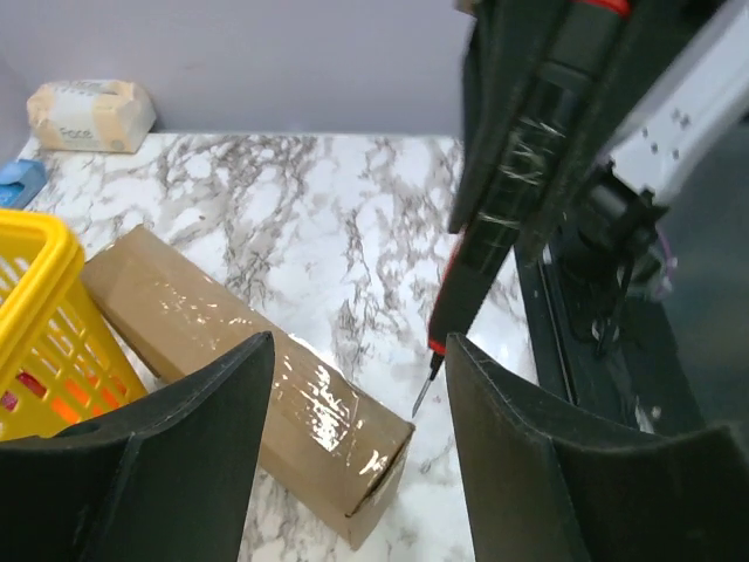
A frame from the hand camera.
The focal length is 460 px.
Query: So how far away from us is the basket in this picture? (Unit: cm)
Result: 30.6 centimeters
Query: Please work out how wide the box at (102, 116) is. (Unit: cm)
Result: 9.8 centimeters
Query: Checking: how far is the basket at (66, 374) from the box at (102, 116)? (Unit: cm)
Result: 46.5 centimeters
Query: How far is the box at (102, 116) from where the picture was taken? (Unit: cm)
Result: 62.5 centimeters
